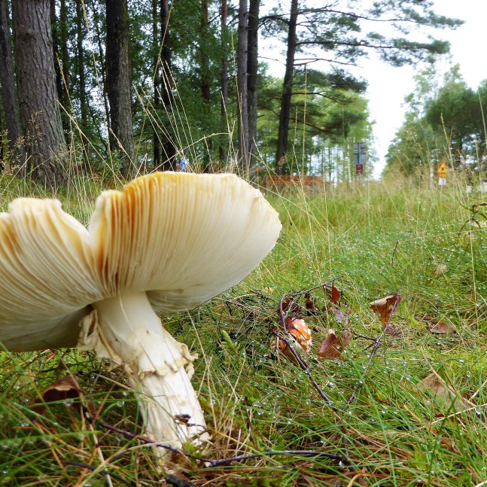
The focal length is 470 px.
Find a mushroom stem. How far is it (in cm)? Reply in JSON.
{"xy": [149, 366], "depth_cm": 19.8}
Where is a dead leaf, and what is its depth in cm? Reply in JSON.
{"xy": [64, 391], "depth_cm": 20.2}
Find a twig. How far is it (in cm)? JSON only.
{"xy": [223, 460], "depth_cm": 17.4}
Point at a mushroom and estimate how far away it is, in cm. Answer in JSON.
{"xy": [101, 281], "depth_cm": 18.0}
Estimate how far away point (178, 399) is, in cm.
19.6
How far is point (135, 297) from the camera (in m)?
0.207
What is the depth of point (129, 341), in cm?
20.1
